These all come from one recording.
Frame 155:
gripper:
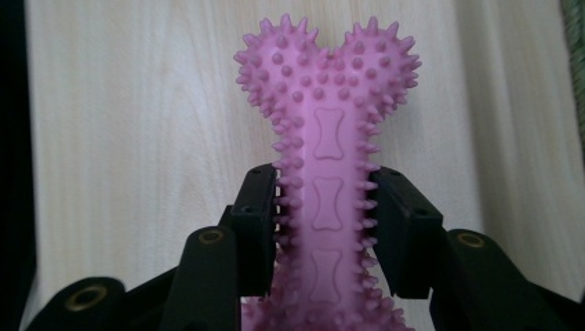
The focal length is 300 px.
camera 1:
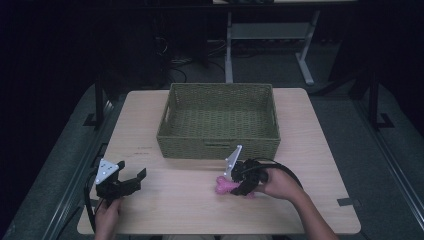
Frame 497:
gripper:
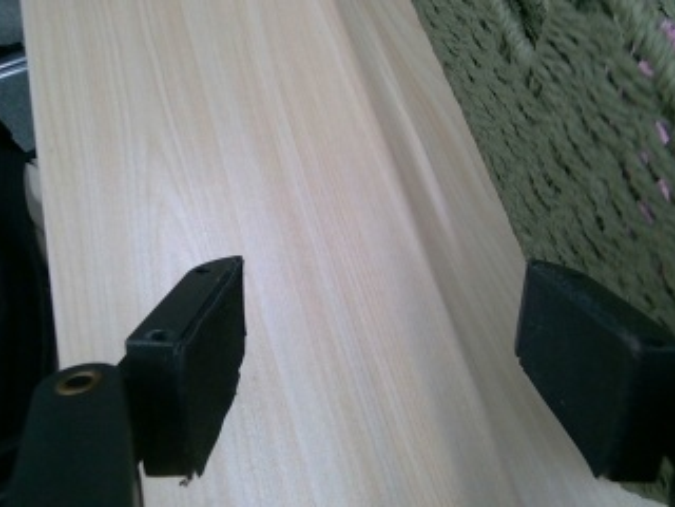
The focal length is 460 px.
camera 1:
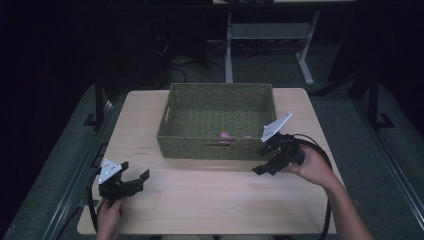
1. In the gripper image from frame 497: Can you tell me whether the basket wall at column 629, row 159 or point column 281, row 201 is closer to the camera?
That would be the basket wall at column 629, row 159.
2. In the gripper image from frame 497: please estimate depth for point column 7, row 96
It's 1229 millimeters away.
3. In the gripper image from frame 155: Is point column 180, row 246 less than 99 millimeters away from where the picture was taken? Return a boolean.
false
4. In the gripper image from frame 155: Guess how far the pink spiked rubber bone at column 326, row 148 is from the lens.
Maybe 76 millimeters.
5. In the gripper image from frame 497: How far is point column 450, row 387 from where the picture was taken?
Looks like 203 millimeters.
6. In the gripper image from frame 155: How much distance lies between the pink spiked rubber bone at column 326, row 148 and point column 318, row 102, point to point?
Just about 12 millimeters.
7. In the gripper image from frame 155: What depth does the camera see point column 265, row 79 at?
Around 80 millimeters.
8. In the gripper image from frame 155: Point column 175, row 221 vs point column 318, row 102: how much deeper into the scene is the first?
Depth difference is 52 millimeters.
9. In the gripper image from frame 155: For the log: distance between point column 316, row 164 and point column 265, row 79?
I get 27 millimeters.
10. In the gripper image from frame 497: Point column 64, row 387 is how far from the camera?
Maybe 66 millimeters.
